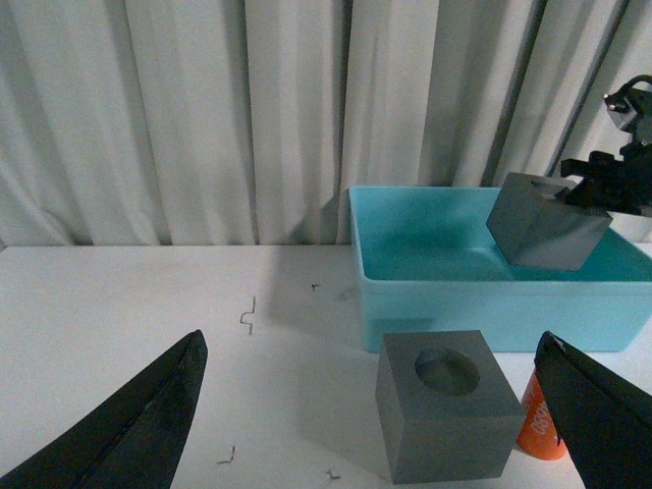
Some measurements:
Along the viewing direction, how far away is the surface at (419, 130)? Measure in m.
0.539
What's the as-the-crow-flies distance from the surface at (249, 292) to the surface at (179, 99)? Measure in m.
0.257
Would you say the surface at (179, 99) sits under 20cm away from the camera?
no
